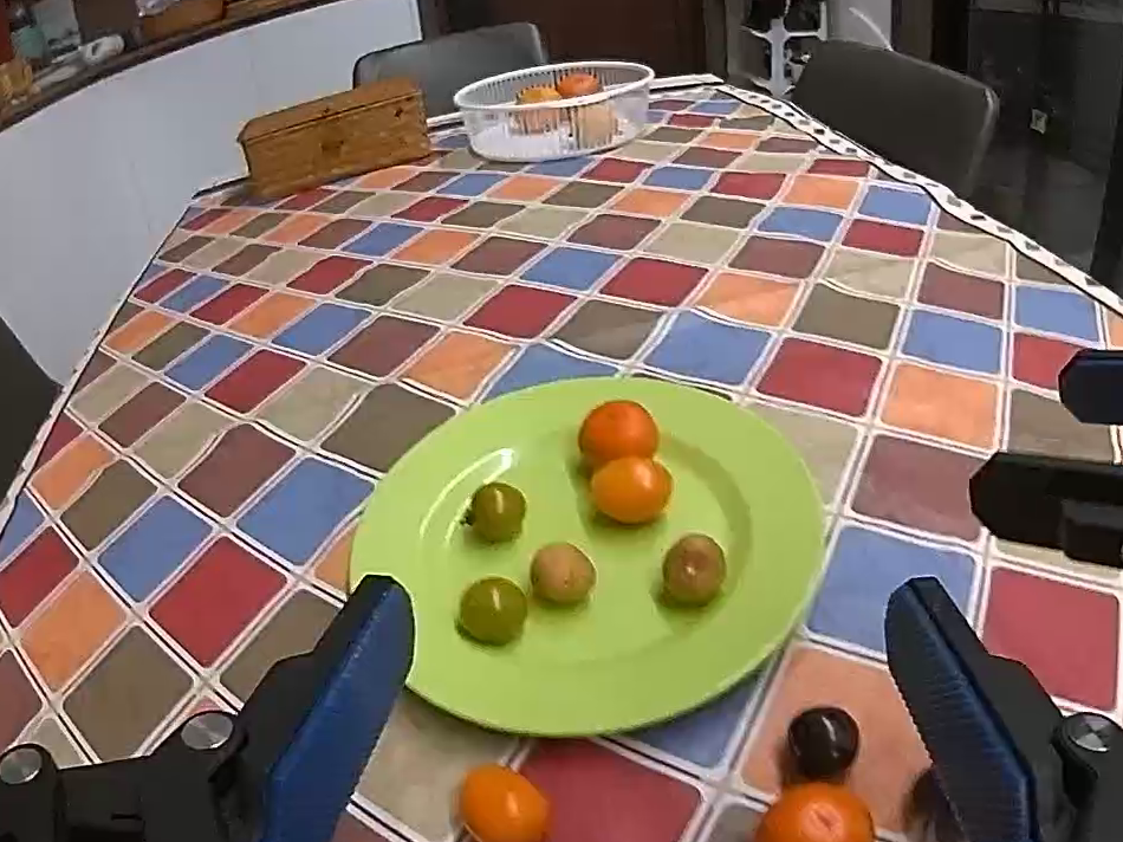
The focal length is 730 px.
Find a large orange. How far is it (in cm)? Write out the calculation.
Position in the image: (614, 429)
Opposite edges: (578, 439), (655, 423)
Span in the image = sqrt((655 - 578)^2 + (439 - 423)^2) = 79 px
True span: about 3.9 cm
Distance = focal length * true span / span in the image = 730 * 3.9 / 79 = 36.0 cm
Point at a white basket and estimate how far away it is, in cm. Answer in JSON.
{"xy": [502, 131], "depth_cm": 81.6}
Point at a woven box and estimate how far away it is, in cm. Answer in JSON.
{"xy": [371, 125], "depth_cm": 85.7}
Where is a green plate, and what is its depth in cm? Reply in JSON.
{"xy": [621, 660], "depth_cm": 27.9}
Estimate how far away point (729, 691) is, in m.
0.273
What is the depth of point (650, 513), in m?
0.336
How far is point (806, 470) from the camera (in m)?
0.345
